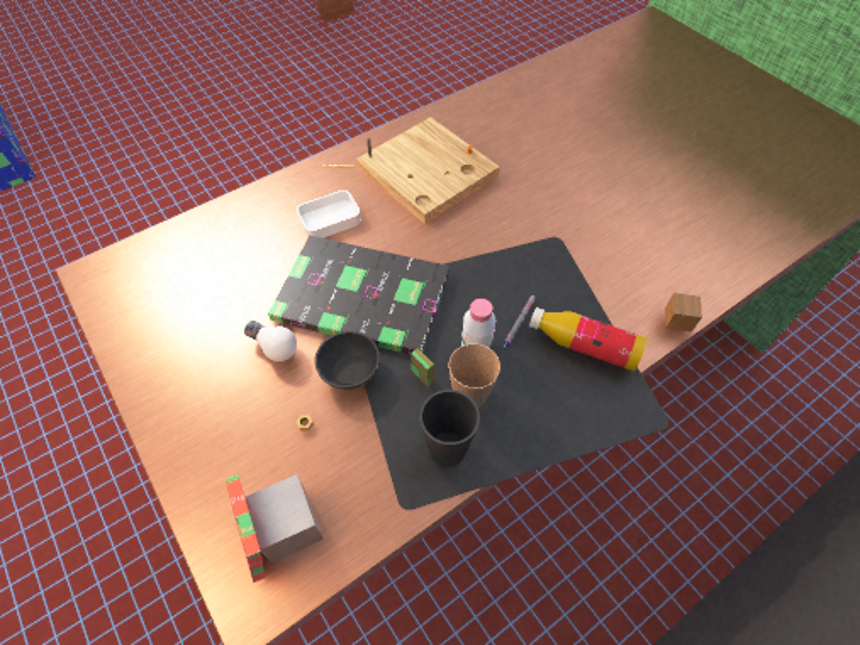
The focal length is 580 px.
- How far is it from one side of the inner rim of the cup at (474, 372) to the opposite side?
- 6.4 cm.
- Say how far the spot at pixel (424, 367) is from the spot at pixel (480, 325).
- 9.6 cm.
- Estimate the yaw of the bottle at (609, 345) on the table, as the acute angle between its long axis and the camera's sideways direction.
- 24°.
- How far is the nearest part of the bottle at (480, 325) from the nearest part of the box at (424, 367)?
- 6.6 cm.
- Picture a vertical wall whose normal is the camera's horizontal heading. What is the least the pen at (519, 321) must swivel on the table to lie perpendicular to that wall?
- 29°.
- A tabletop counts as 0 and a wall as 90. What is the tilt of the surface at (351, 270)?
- 0°.
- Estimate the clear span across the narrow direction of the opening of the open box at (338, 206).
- 6.4 cm.
